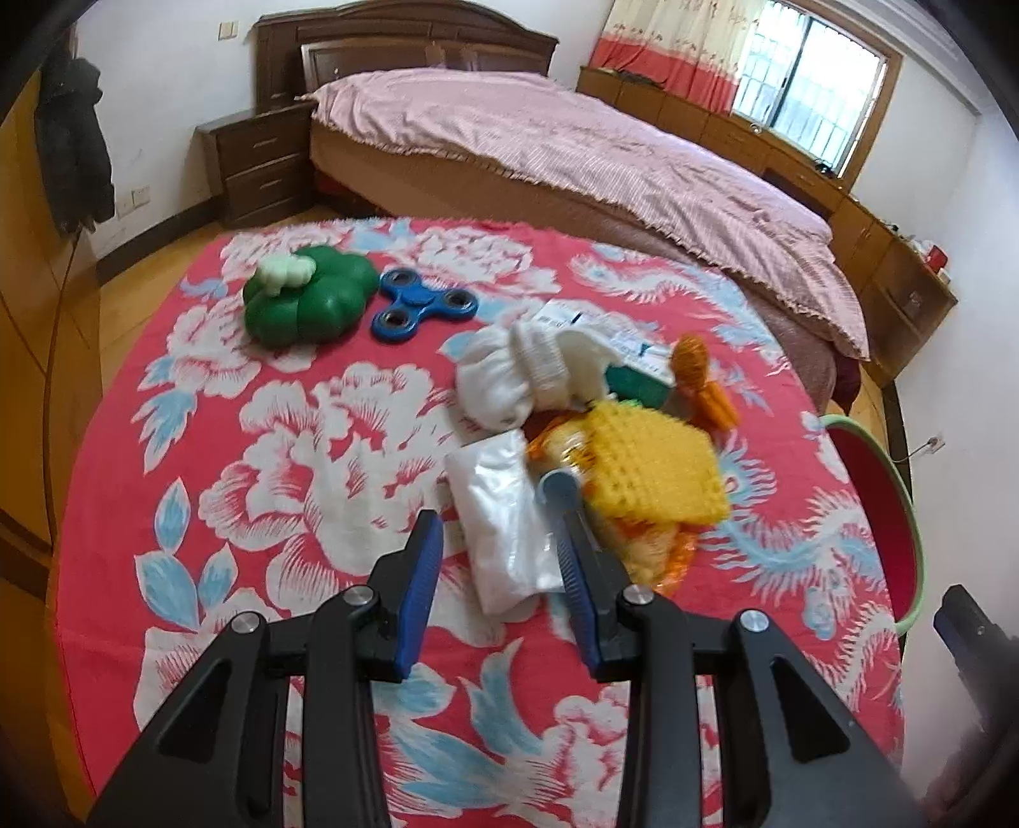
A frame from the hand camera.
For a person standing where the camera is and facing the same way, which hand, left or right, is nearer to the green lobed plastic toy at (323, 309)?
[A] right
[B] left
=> [B]
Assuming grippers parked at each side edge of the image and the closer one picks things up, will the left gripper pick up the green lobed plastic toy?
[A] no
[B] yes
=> [B]
